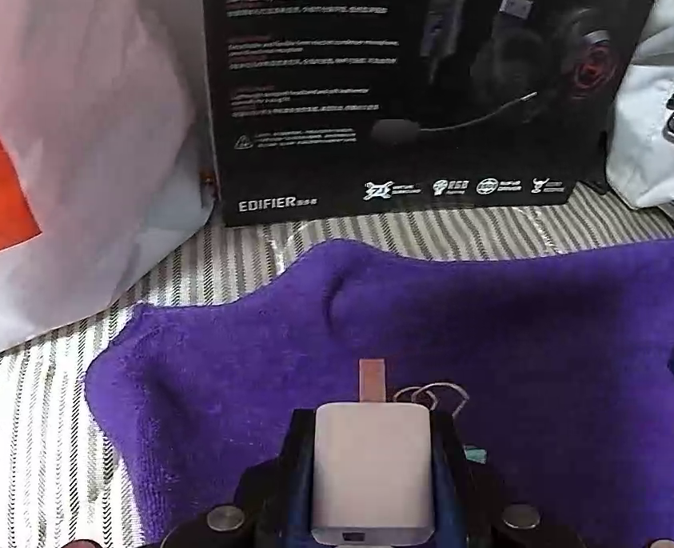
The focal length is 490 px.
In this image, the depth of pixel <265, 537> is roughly 7.0 centimeters.
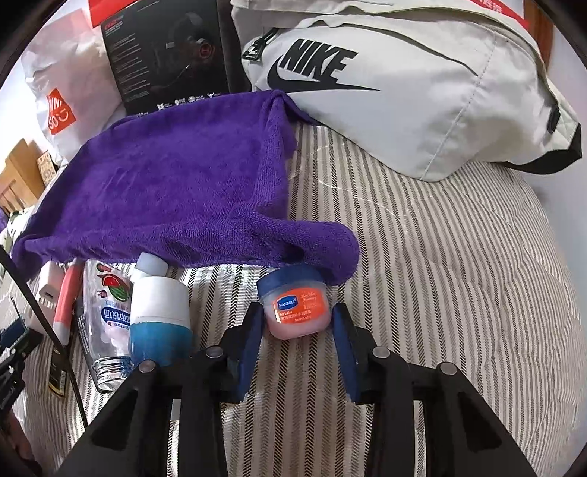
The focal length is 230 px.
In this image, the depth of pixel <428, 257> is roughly 14.3 centimeters.
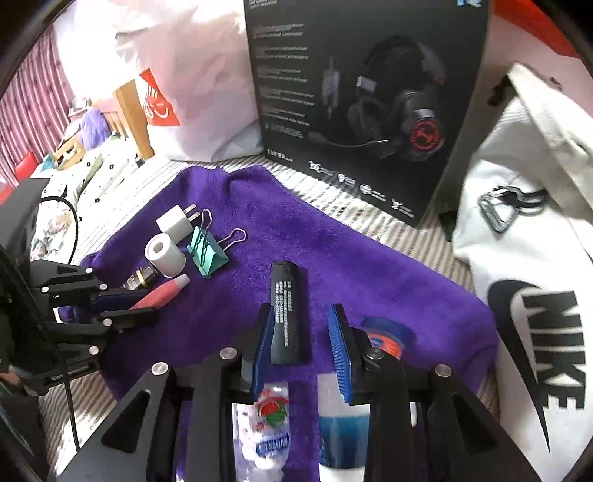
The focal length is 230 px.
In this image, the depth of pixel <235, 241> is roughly 20.2 centimeters.
